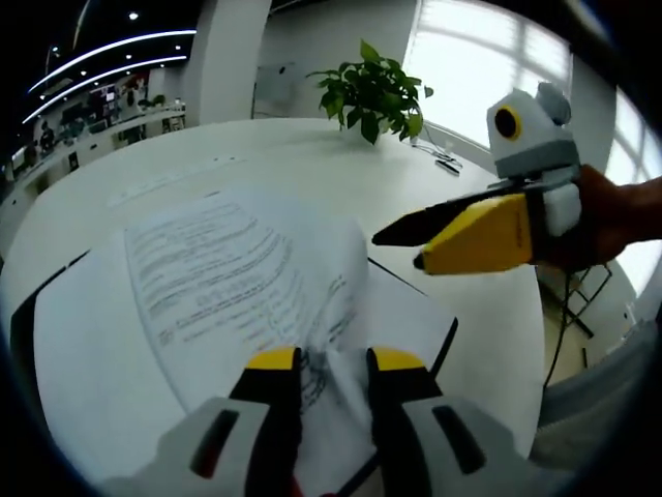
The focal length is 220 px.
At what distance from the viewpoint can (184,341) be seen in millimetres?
105

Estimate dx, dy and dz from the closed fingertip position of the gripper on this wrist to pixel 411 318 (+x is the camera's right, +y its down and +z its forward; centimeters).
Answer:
(5.5, -0.6, 3.5)

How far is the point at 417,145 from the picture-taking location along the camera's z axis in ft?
3.40

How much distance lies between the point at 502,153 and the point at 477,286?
0.512ft

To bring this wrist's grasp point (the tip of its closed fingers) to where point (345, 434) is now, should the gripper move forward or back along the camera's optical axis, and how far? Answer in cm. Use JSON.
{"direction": "back", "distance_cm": 3.3}

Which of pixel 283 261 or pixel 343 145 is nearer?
pixel 283 261

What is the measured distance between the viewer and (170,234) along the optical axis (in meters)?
0.17

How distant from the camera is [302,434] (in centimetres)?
8.0

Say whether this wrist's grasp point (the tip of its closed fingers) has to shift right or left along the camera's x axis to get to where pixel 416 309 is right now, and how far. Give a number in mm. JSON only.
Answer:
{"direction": "right", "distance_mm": 61}

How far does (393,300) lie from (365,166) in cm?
39.1

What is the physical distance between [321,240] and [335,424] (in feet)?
0.52

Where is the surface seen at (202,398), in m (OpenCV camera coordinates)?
(-0.072, 0.082, 0.082)

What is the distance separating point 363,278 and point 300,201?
0.501ft

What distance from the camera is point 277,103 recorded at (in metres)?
2.57

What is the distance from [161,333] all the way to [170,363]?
0.02 metres

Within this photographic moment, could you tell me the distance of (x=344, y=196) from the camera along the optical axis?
321 mm

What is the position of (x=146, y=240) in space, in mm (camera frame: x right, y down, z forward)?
(-188, -8, 159)

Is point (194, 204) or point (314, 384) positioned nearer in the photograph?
point (314, 384)

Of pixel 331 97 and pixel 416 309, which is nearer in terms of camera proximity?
pixel 416 309

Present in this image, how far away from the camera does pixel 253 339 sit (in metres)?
0.12

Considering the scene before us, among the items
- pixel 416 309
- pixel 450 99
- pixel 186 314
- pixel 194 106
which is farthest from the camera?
pixel 194 106

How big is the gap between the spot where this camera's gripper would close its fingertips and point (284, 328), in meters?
0.04

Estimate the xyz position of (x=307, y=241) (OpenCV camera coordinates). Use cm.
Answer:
(-2.5, -0.7, 20.5)

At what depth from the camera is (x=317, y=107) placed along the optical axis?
7.652 ft

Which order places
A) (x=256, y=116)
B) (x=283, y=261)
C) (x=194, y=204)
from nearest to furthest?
(x=283, y=261), (x=194, y=204), (x=256, y=116)

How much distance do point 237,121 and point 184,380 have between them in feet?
3.39

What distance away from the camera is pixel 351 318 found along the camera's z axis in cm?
14.5
